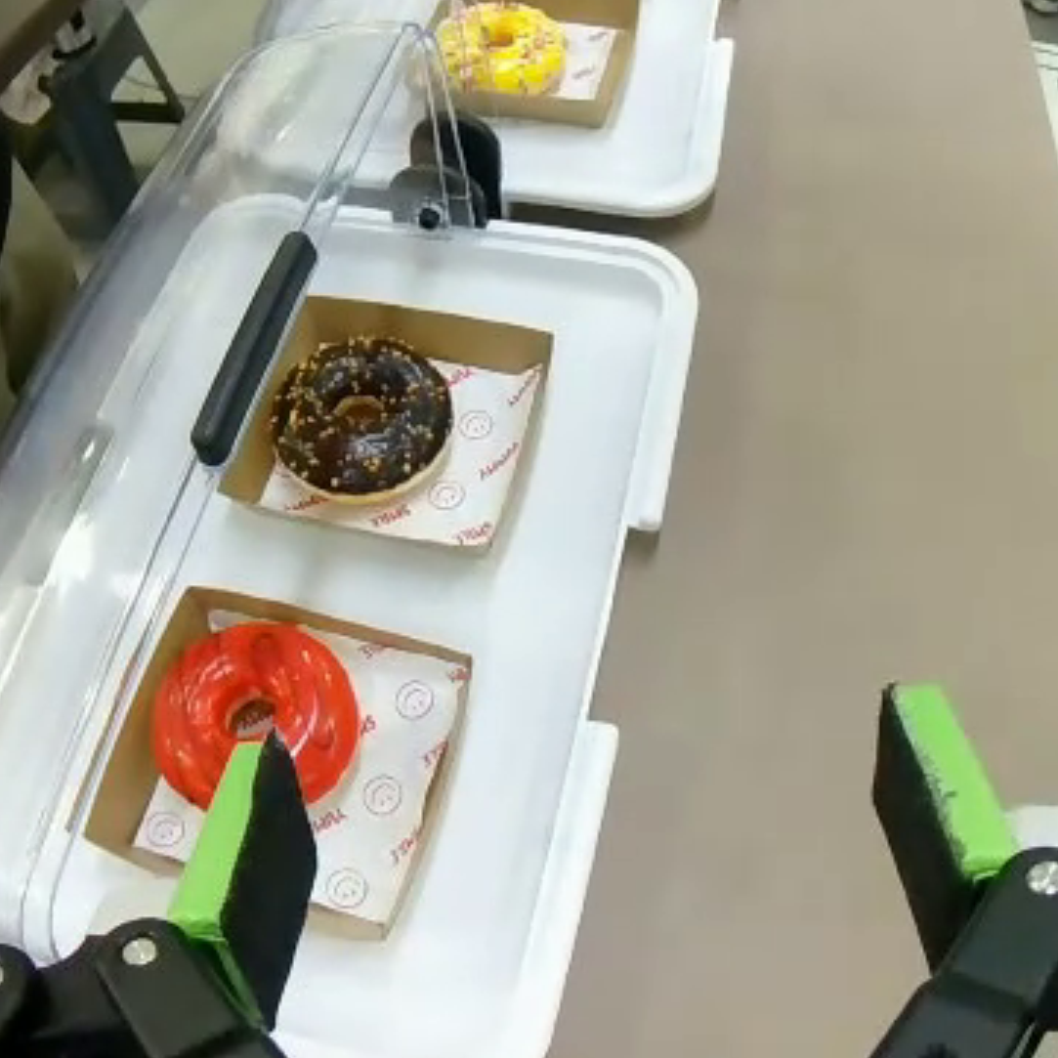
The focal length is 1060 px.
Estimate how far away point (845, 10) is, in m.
0.751
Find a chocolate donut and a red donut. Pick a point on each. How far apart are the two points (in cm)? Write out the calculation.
Chocolate donut: pixel (361, 411), depth ≈ 53.7 cm
Red donut: pixel (256, 675), depth ≈ 45.1 cm
Gap in the image plane ≈ 12.3 cm
Depth gap = 53.7 - 45.1 = 8.6 cm
Straight-line distance = √(gap in the image plane² + depth gap²) = √(12.3² + 8.6²) = 15.0 cm
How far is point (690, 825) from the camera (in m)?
0.439
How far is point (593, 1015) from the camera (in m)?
0.394
